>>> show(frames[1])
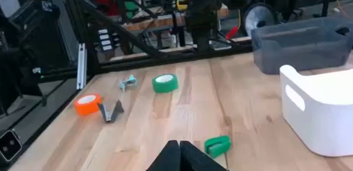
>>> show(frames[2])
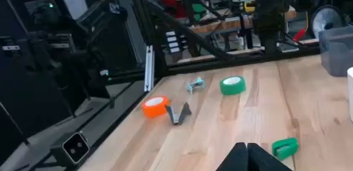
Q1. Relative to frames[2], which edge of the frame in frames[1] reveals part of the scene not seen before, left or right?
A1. right

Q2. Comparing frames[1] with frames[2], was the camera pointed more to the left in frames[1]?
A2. no

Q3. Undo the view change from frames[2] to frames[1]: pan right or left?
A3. left

